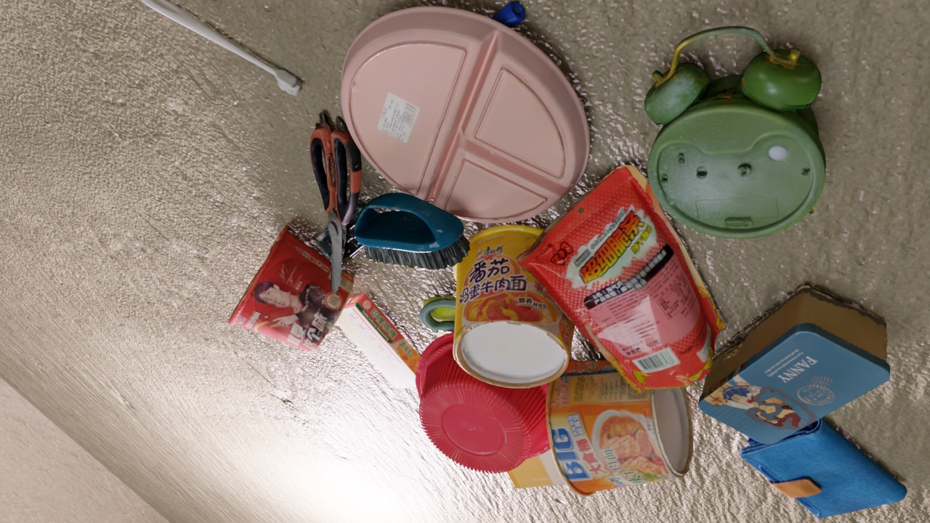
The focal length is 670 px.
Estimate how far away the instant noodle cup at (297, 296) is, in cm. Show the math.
Endpoints: (288, 227), (230, 324)
True span ≈ 14.0 cm
Apparent span = √((288 − 230)² + (324 − 227)²) = 113 px
Distance = focal length × true span / apparent span = 670 × 14.0 / 113 = 83.0 cm
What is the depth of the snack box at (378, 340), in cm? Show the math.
Endpoints: (343, 308), (415, 388)
True span ≈ 14.7 cm
Apparent span = √((415 − 343)² + (388 − 308)²) = 108 px
Distance = focal length × true span / apparent span = 670 × 14.7 / 108 = 91.2 cm
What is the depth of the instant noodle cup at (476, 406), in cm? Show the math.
Endpoints: (451, 333), (451, 460)
True span ≈ 14.5 cm
Apparent span = 460 − 333 = 127 px
Distance = focal length × true span / apparent span = 670 × 14.5 / 127 = 76.5 cm
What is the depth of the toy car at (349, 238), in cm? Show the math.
Endpoints: (314, 243), (368, 202)
True span ≈ 7.8 cm
Apparent span = √((368 − 314)² + (243 − 202)²) = 68 px
Distance = focal length × true span / apparent span = 670 × 7.8 / 68 = 76.9 cm
